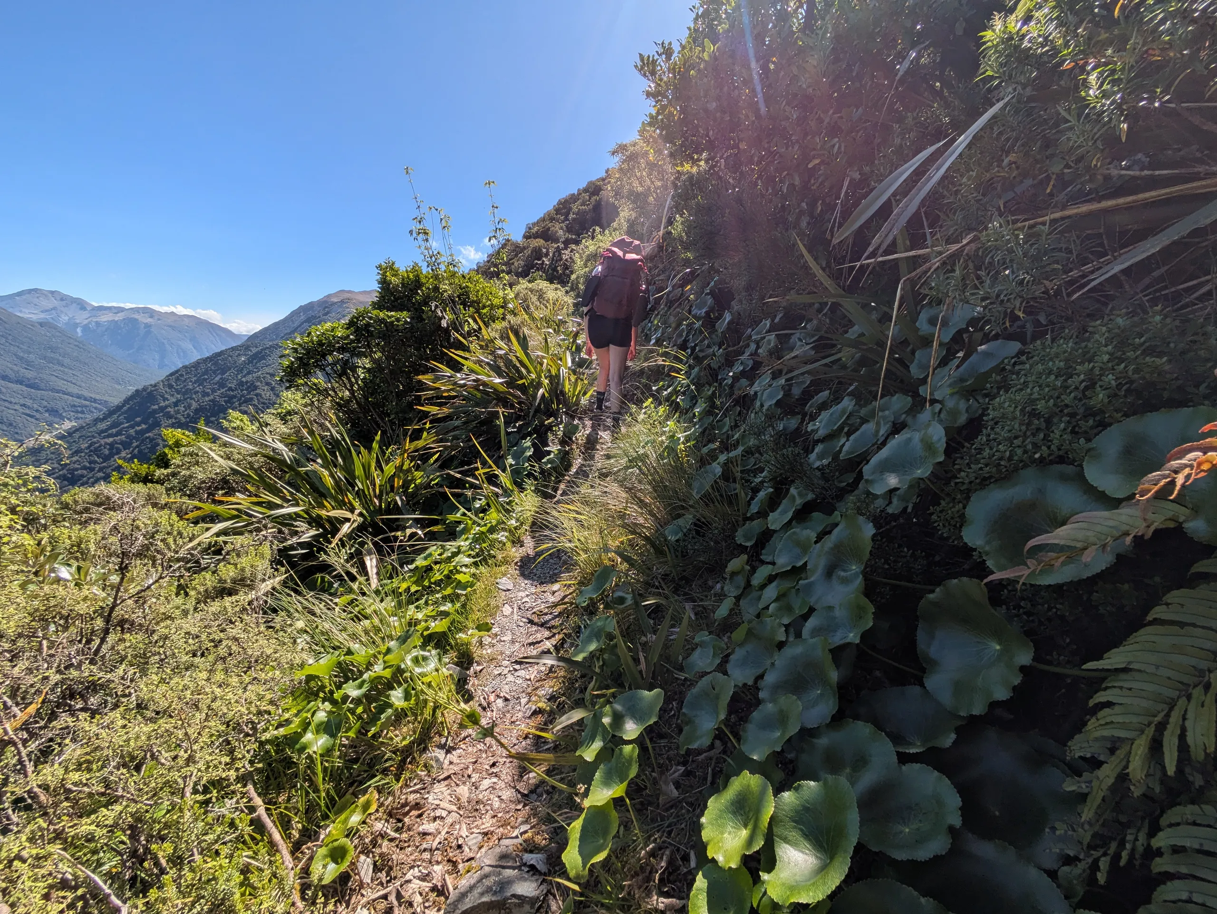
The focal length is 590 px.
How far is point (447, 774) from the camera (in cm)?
226.9
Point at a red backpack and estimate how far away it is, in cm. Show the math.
Position in the image: (620, 280)
Opposite edges: (612, 316), (627, 238)
Span in the image = sqrt((627 - 612)^2 + (316 - 238)^2) = 79 px
True span ≈ 63.2 cm
Distance = focal length * true span / span in the image = 590 * 63.2 / 79 = 472.0 cm
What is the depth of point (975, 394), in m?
1.993
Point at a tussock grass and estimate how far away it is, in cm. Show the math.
Position in the image: (649, 505)
Opposite edges: (546, 527), (731, 486)
Span in the image = sqrt((731 - 546)^2 + (527 - 486)^2) = 189 px
True span ≈ 96.5 cm
Distance = focal length * true span / span in the image = 590 * 96.5 / 189 = 301.2 cm
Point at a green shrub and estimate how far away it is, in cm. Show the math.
Position in the image: (327, 490)
Opposite edges: (198, 504), (432, 487)
Span in the image = sqrt((432 - 198)^2 + (504 - 487)^2) = 235 px
True span ≈ 162.6 cm
Distance = focal length * true span / span in the image = 590 * 162.6 / 235 = 408.2 cm
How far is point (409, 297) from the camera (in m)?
5.482
